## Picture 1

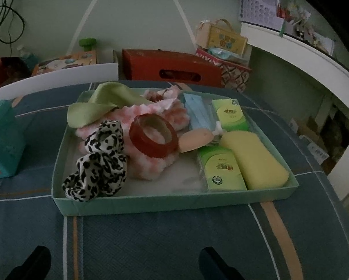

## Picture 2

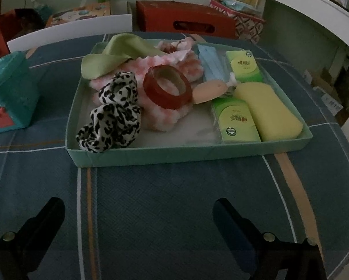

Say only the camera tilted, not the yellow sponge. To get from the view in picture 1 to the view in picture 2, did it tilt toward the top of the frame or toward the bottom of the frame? toward the bottom of the frame
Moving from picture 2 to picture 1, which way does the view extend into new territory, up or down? up
